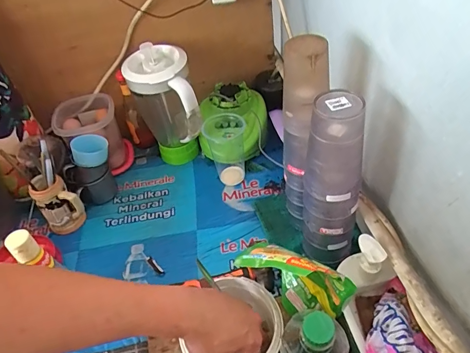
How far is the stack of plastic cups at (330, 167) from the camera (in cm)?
57.0
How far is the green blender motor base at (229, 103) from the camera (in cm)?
91.2
